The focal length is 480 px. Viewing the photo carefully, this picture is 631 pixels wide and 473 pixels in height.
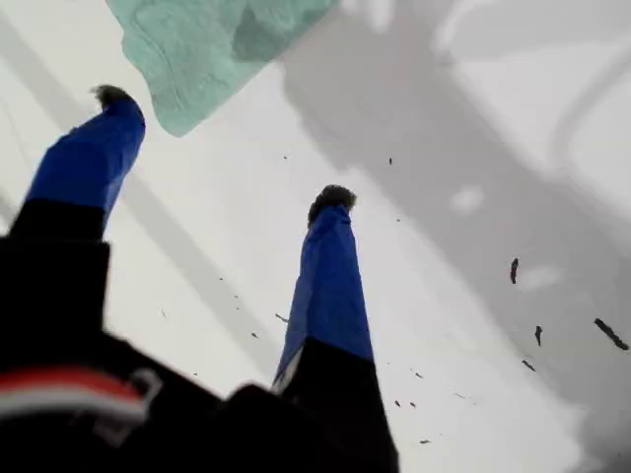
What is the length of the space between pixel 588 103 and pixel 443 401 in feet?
0.499

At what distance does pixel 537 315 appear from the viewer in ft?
0.620

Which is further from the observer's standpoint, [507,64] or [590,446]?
[590,446]

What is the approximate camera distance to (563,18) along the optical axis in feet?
0.453

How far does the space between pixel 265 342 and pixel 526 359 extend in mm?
141

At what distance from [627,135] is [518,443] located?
5.98 inches

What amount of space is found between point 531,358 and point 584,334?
24 millimetres

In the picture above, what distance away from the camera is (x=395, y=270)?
0.210m

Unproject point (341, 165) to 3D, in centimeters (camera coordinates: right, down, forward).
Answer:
(1.2, -2.9, 19.7)

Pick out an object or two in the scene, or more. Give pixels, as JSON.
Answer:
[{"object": "tshirt", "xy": [198, 50]}]

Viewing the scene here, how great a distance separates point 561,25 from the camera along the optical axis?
13.9 cm

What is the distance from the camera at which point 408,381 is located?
24.1cm

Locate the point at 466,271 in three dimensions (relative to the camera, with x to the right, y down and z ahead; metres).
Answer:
(0.062, 0.014, 0.194)

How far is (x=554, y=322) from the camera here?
187mm

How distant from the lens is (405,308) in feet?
0.718

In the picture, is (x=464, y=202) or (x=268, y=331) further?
(x=268, y=331)

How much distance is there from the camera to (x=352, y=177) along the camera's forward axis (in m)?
0.197
